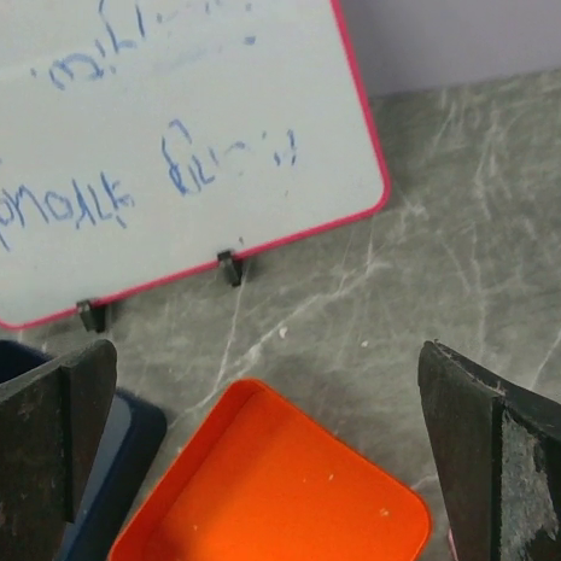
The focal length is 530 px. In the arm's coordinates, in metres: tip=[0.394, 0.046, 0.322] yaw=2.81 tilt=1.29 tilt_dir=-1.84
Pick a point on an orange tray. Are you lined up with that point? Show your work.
Orange tray: pixel (270, 506)
Going straight down, the gripper lands at: (365, 455)
Offset right in the image: about -0.083 m
Offset up in the image: about -0.034 m
Image right, in the arm's axes = (cos(yaw), sin(yaw)) = (cos(2.81), sin(2.81)) = (-0.946, 0.326)
Image up, in the arm's axes = (-sin(yaw), cos(yaw)) = (-0.326, -0.946)
Move = offset right * image right + offset up * image up = -0.083 * (-0.946, 0.326) + (-0.034) * (-0.326, -0.946) = (0.090, 0.005) m
New position = tip + move = (0.394, 0.046) + (0.090, 0.005) = (0.484, 0.051) m
Length of the move = sqrt(0.090^2 + 0.005^2) = 0.090 m
Lined up (within 0.02 m)? 0.090 >= 0.02, so no
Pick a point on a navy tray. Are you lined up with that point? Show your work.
Navy tray: pixel (135, 422)
Going straight down, the gripper lands at: (365, 455)
Offset right in the image: about -0.187 m
Offset up in the image: about 0.030 m
Image right, in the arm's axes = (cos(yaw), sin(yaw)) = (cos(2.81), sin(2.81)) = (-0.946, 0.326)
Image up, in the arm's axes = (-sin(yaw), cos(yaw)) = (-0.326, -0.946)
Move = offset right * image right + offset up * image up = -0.187 * (-0.946, 0.326) + 0.030 * (-0.326, -0.946) = (0.167, -0.089) m
New position = tip + move = (0.394, 0.046) + (0.167, -0.089) = (0.561, -0.043) m
Length of the move = sqrt(0.167^2 + (-0.089)^2) = 0.189 m
Lined up (within 0.02 m)? 0.189 >= 0.02, so no
